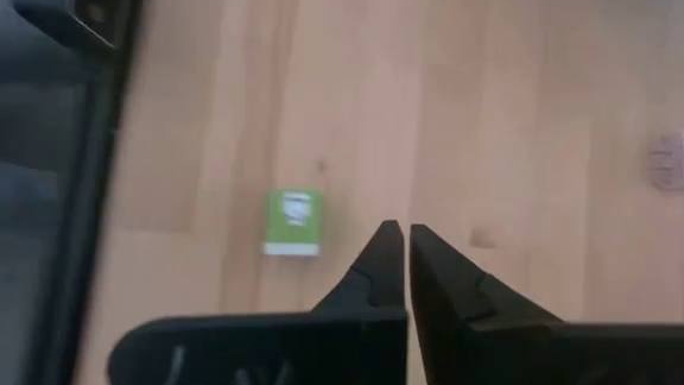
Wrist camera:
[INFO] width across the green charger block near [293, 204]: 31 mm
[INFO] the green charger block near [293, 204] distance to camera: 223 mm
